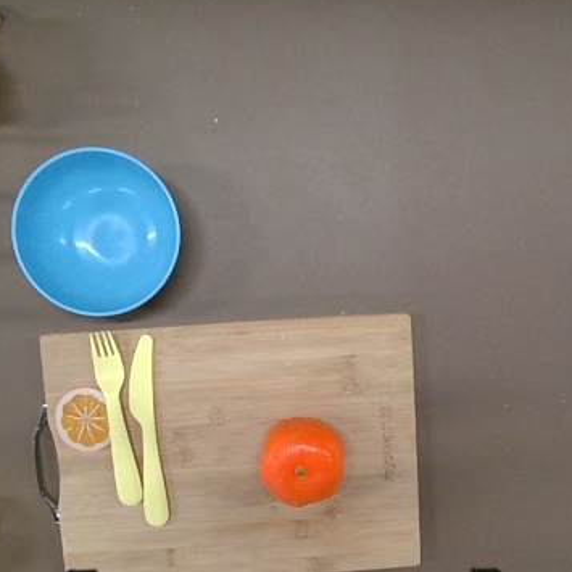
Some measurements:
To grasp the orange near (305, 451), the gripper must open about 6.8 cm.
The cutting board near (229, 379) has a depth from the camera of 55.8 cm.
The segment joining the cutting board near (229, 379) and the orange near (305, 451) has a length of 10.2 cm.
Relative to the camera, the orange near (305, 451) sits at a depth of 50.9 cm.
